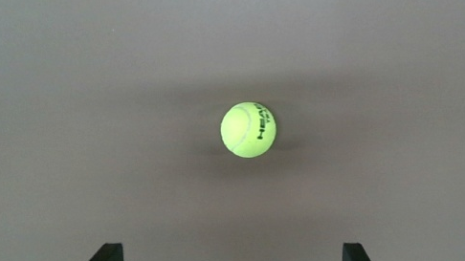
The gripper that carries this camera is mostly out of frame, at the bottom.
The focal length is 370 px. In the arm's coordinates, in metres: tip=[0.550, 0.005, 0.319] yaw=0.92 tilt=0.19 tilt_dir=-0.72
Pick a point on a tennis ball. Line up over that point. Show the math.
Tennis ball: pixel (249, 124)
Going straight down, the gripper lands at: (252, 89)
Gap right in the image ≈ -0.002 m
Gap up in the image ≈ -0.028 m
Image right, in the arm's axes = (cos(yaw), sin(yaw)) = (cos(0.92), sin(0.92)) = (0.606, 0.796)
Image up, in the arm's axes = (-sin(yaw), cos(yaw)) = (-0.796, 0.606)
Move = gap right * image right + gap up * image up = -0.002 * (0.606, 0.796) + (-0.028) * (-0.796, 0.606) = (0.021, -0.019) m
Target = tip + move = (0.550, 0.005) + (0.021, -0.019) = (0.571, -0.014) m
Length of the move = sqrt(0.021^2 + (-0.019)^2) = 0.028 m
Lined up before moving (within 0.02 m)? 0.028 >= 0.02, so no
